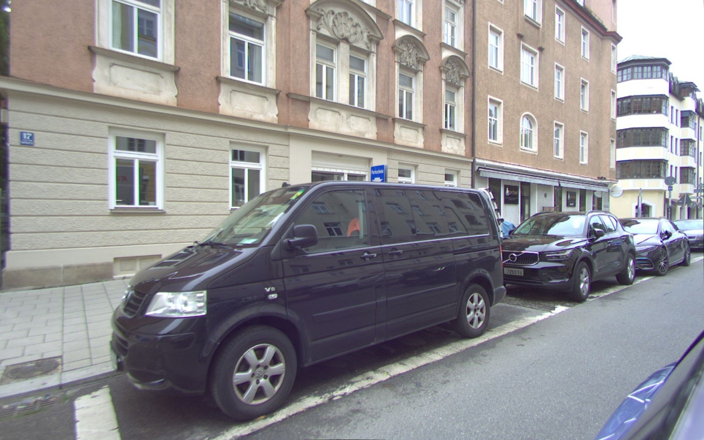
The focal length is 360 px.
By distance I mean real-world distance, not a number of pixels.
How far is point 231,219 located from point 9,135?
223 inches

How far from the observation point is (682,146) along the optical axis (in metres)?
42.0

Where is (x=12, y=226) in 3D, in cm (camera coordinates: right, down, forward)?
(-636, 19, 691)

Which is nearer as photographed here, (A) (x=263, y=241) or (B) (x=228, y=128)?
(A) (x=263, y=241)

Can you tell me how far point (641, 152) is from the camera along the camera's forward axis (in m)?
37.1

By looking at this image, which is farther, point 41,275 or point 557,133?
point 557,133

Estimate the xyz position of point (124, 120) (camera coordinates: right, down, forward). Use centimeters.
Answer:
(-491, -203, 802)

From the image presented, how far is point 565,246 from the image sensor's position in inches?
254

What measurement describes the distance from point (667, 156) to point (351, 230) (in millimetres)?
46217

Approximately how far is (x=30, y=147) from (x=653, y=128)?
166 feet

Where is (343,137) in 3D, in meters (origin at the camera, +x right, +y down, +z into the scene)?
(-0.11, -2.37, 11.44)

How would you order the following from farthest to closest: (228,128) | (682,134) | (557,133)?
(682,134) > (557,133) > (228,128)

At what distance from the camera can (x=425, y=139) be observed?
14257mm

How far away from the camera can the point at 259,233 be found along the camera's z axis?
3234 millimetres

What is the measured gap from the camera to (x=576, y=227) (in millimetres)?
8989

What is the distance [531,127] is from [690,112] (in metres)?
37.8

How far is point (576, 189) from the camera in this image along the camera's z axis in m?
23.1

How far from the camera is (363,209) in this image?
3738mm

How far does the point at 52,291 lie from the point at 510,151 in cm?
1830

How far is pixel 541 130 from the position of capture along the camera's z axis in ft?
66.1

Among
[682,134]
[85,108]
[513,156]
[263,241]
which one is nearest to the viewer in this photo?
[263,241]

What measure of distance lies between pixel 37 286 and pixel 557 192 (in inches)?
929

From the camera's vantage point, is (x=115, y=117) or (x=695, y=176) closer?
(x=115, y=117)
